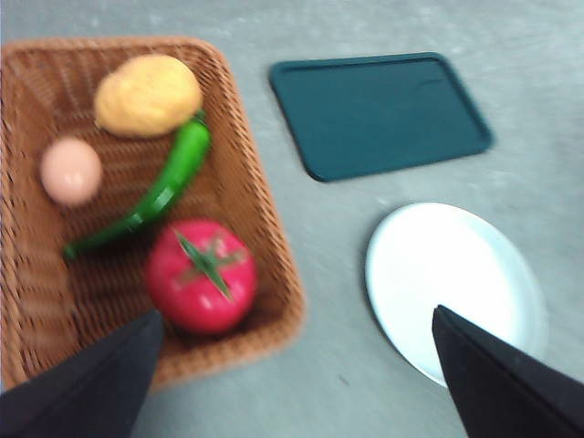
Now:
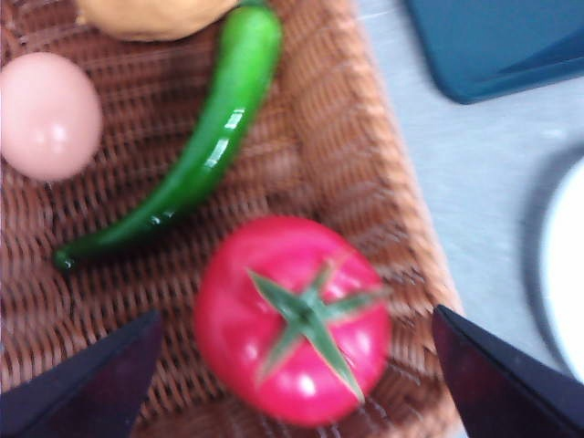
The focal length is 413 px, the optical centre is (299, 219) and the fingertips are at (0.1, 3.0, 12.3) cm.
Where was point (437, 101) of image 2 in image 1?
[307, 180]
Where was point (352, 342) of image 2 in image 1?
[231, 281]
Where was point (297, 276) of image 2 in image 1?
[202, 243]
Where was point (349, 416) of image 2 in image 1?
[232, 331]
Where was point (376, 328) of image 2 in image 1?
[245, 276]
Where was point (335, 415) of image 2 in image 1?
[224, 324]
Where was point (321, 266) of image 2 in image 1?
[215, 240]
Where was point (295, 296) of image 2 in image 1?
[200, 251]
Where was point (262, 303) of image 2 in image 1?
[182, 253]
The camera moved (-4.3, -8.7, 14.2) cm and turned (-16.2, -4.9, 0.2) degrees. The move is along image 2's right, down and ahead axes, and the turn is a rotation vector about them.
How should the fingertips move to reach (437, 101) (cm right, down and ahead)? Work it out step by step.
In image 1: (307, 180)
Lens distortion: small
With the camera's turn undone = (307, 180) rotated by (16.2, 4.9, -0.2) degrees = (344, 55)
Parallax in x = 344 - 437 = -93 px
Pixels from centre = 344 - 299 = 45 px
Depth = (focal length * move right - pixels from centre * move ahead) / parallax = (413 * (-4.3) - 45 * 14.2) / (-93) = (-1775.9 - 639) / (-93) = -2414.9 / (-93) = 26.0 cm
Right of the camera = (x - centre x) * depth / focal length = (437 - 299) * 26.0 / 413 = 8.7 cm
Down from the camera = (y - centre y) * depth / focal length = (101 - 219) * 26.0 / 413 = -7.4 cm
From the fingertips = (right, down, depth) - fingertips = (8.7, -7.4, 26.0) - (0.1, 3.0, 12.3) = (8.6, -10.4, 13.7) cm
Would the fingertips close on that exact spot? no
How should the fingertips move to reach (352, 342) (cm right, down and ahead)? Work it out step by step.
In image 1: (231, 281)
Lens distortion: small
With the camera's turn undone = (231, 281) rotated by (16.2, 4.9, -0.2) degrees = (267, 164)
Parallax in y = 164 - 342 = -178 px
Pixels from centre = 164 - 219 = -55 px
Depth = (focal length * move down - pixels from centre * move ahead) / parallax = (413 * (-8.7) - (-55) * 14.2) / (-178) = (-3593.1 - (-781)) / (-178) = -2812.1 / (-178) = 15.8 cm
Right of the camera = (x - centre x) * depth / focal length = (352 - 299) * 15.8 / 413 = 2.0 cm
Down from the camera = (y - centre y) * depth / focal length = (342 - 219) * 15.8 / 413 = 4.7 cm
From the fingertips = (right, down, depth) - fingertips = (2.0, 4.7, 15.8) - (0.1, 3.0, 12.3) = (1.9, 1.7, 3.5) cm
Would the fingertips close on that exact spot? no
